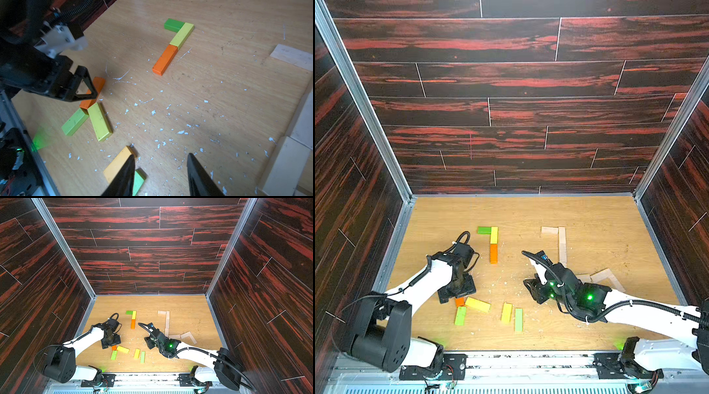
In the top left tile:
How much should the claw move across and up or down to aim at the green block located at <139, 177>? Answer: Left: 3.3 cm / down: 11.7 cm
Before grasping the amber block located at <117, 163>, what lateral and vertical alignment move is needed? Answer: Left: 8.0 cm / down: 11.0 cm
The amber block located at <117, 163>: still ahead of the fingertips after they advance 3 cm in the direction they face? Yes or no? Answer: Yes
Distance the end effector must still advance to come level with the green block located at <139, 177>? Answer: 5.0 cm
